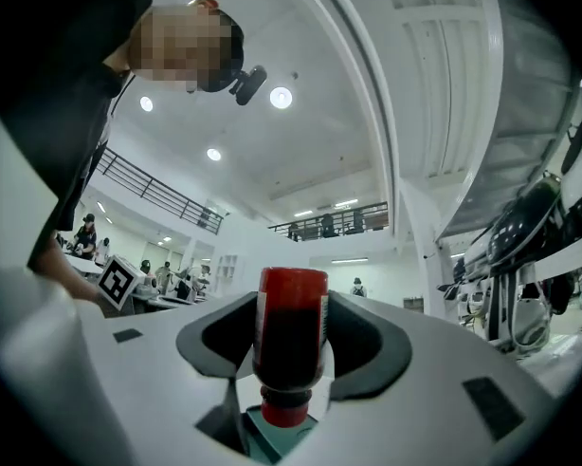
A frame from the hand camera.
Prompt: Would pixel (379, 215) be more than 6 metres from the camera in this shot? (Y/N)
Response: N

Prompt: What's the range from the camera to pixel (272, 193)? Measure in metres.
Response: approximately 6.88 metres

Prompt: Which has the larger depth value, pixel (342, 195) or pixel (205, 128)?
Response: pixel (342, 195)

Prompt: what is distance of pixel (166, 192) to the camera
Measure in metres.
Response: approximately 3.88 metres

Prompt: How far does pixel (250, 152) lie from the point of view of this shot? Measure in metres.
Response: approximately 4.80 metres

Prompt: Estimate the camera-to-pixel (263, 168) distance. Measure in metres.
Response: approximately 5.50 metres

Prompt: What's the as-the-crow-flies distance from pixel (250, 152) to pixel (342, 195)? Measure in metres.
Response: approximately 4.60 metres

